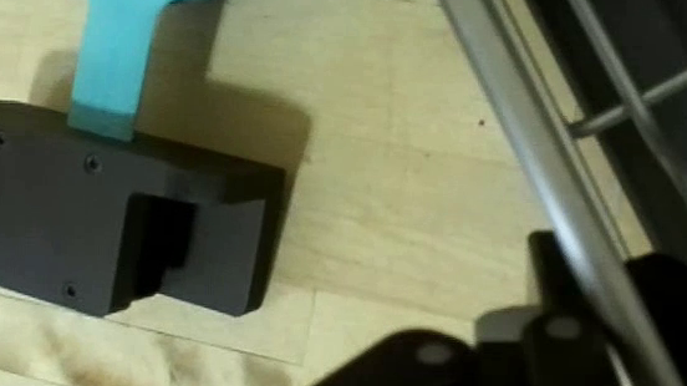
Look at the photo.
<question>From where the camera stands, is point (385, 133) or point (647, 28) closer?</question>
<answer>Between point (385, 133) and point (647, 28), the one closer to the camera is point (647, 28).</answer>
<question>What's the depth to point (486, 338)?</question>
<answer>Point (486, 338) lies at roughly 136 millimetres from the camera.</answer>
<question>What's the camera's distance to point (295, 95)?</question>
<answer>Point (295, 95) lies at roughly 280 millimetres from the camera.</answer>
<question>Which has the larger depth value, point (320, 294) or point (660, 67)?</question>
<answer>As for point (320, 294) and point (660, 67), the farther away is point (320, 294).</answer>
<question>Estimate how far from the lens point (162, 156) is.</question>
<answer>The image puts point (162, 156) at a depth of 249 millimetres.</answer>
